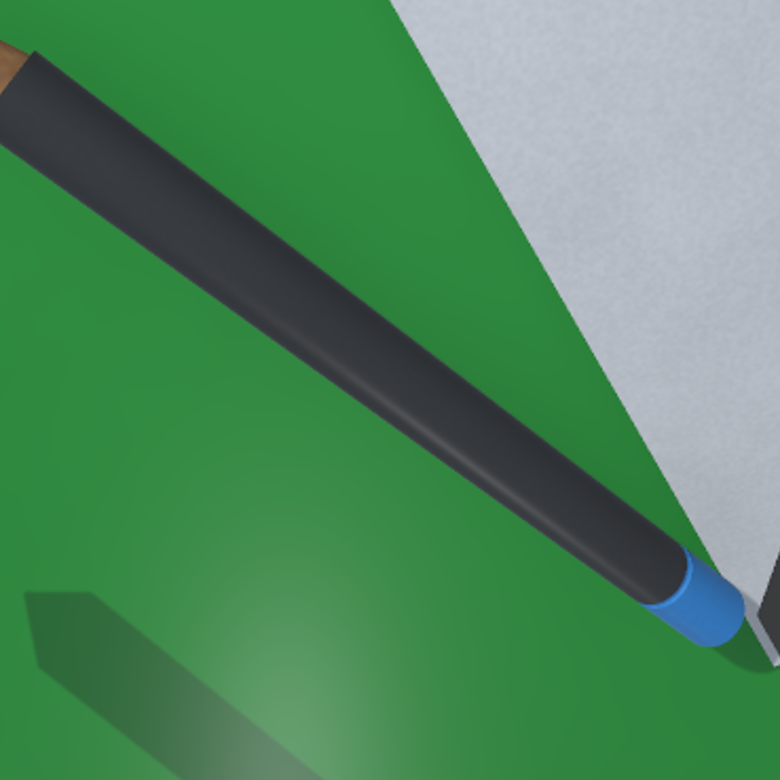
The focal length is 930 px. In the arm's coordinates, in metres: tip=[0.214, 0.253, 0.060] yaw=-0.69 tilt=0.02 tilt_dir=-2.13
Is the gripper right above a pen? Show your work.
Pen: pixel (299, 305)
Where the gripper would land: (275, 438)
Offset right in the picture ≈ 0.002 m
Offset up in the picture ≈ 0.026 m
Picture right, in the arm's axes = (cos(yaw), sin(yaw)) = (cos(-0.69), sin(-0.69)) = (0.771, -0.637)
Picture up, in the arm's axes = (-sin(yaw), cos(yaw)) = (0.637, 0.771)
Move = offset right · picture right + offset up · picture up = 0.002 · (0.771, -0.637) + 0.026 · (0.637, 0.771) = (0.018, 0.019) m
Target = tip + move = (0.214, 0.253) + (0.018, 0.019) = (0.232, 0.272) m
Distance to move = √(0.018² + 0.019²) = 0.026 m
Lined up (within 0.02 m)? 0.026 ≥ 0.02, so no
